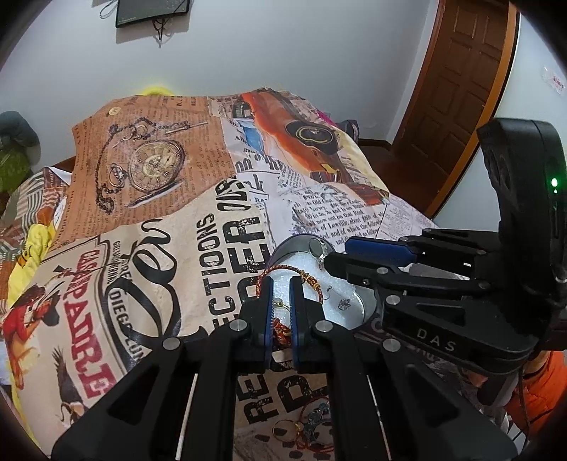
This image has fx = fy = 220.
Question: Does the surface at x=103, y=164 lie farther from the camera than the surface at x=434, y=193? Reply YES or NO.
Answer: NO

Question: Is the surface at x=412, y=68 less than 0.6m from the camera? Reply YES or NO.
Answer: NO

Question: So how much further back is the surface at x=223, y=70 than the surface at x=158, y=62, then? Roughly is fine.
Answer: Roughly 0.22m

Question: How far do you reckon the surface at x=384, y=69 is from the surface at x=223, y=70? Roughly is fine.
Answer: Roughly 1.30m

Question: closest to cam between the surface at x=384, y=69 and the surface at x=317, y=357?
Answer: The surface at x=317, y=357

